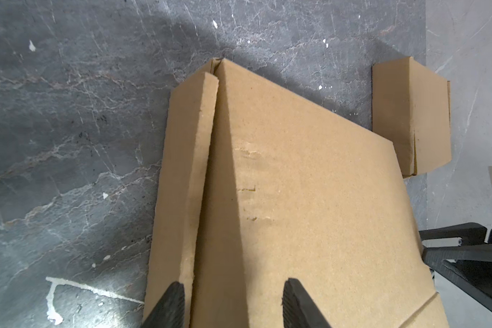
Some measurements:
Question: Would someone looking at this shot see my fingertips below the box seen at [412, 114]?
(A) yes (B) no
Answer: (A)

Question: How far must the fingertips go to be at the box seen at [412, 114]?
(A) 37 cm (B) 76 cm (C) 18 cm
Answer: (A)

